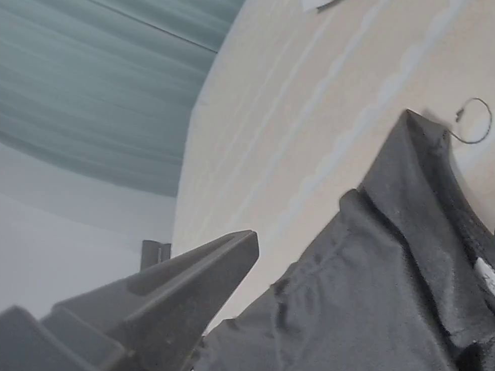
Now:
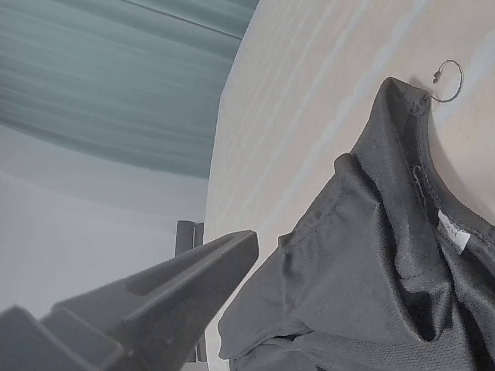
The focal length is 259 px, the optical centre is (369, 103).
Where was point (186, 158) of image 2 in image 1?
[153, 175]
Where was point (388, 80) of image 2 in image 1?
[406, 113]
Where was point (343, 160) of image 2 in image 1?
[350, 197]
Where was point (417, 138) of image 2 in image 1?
[441, 184]
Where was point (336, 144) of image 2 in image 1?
[334, 181]
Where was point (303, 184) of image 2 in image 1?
[293, 222]
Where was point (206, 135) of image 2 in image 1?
[175, 151]
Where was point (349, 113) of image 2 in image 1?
[350, 148]
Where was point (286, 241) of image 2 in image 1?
[278, 290]
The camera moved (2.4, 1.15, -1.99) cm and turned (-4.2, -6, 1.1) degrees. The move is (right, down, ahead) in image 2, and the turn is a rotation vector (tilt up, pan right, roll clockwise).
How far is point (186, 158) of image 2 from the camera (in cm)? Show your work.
Same point in image 1: (153, 175)
Lens distortion: too large to triangulate
Estimated depth ≈ 201.9 cm
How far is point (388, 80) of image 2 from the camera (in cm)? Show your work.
Same point in image 1: (406, 113)
Lens distortion: small
Corrected for the turn = (406, 113) rotated by (4.2, 6, -1.1) degrees = (434, 93)
Parallax in x = 434 - 388 = 46 px
Pixels from centre = 434 - 369 = 65 px
Depth = (focal length * move right - pixels from centre * move ahead) / parallax = (259 * 2.4 - 65 * (-1.99)) / 46 = (621.6 - (-129.35)) / 46 = 750.95 / 46 = 16.3 cm
